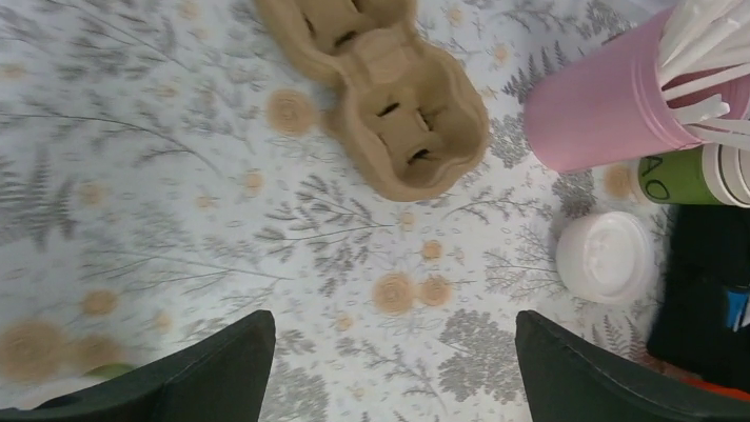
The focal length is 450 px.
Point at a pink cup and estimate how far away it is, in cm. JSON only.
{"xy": [613, 100], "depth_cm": 35.5}
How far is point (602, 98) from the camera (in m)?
0.365
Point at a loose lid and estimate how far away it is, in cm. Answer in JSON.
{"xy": [605, 256], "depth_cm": 45.4}
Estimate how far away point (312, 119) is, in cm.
38.9
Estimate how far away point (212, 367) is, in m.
0.101
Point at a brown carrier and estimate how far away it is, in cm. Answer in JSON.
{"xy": [387, 100], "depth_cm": 35.8}
